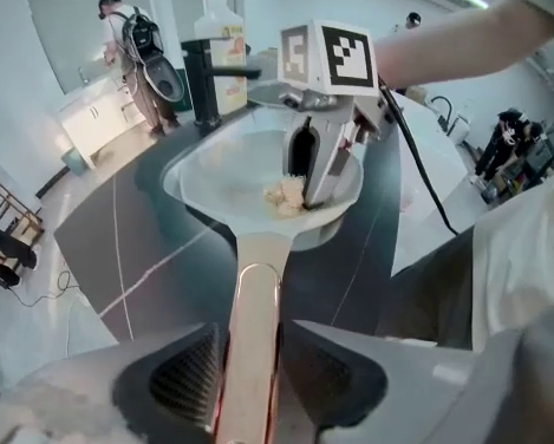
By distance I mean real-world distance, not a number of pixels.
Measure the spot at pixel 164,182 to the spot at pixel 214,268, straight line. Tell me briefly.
About 183 mm, straight-line.
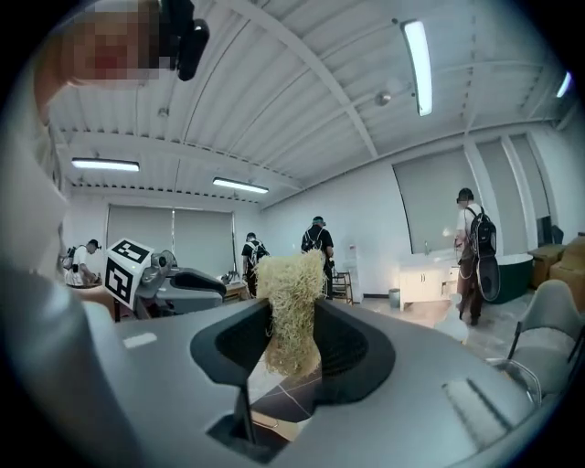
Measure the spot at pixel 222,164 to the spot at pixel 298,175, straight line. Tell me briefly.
About 1653 mm, straight-line.
